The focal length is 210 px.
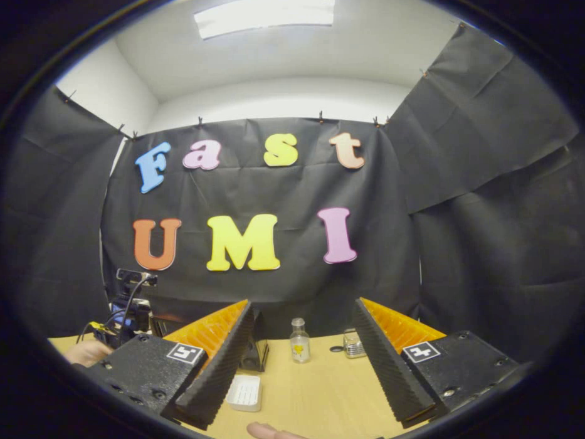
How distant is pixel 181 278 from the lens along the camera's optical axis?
2.809ft

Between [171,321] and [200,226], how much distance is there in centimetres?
59.0

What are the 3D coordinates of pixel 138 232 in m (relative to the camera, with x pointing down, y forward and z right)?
(0.074, 0.850, -0.840)

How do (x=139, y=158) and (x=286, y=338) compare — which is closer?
(x=286, y=338)

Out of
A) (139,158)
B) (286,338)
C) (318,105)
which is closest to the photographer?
(286,338)

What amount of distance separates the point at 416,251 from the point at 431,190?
1.176 ft

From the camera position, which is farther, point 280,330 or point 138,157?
point 138,157

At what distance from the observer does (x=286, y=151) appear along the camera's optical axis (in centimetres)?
109.9

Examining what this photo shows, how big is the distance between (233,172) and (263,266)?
1.901 feet

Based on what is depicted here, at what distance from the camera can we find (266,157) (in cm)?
108.0

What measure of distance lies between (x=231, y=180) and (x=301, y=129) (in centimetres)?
58.4

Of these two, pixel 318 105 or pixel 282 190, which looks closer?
pixel 282 190

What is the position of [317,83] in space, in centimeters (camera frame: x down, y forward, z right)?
(-186.2, 186.9, 27.9)

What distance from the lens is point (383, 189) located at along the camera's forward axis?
1.024 meters

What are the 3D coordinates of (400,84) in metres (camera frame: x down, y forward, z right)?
(-2.313, 1.988, 1.584)

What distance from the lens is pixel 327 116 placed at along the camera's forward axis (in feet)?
4.109

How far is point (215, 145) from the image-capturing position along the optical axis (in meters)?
1.069

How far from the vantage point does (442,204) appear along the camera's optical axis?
0.708m

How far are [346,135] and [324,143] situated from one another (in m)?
0.176

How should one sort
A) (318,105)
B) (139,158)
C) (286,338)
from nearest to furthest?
(286,338)
(139,158)
(318,105)

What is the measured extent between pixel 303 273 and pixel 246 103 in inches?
74.83

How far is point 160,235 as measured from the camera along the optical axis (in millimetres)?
883

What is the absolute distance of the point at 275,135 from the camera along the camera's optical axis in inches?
44.57
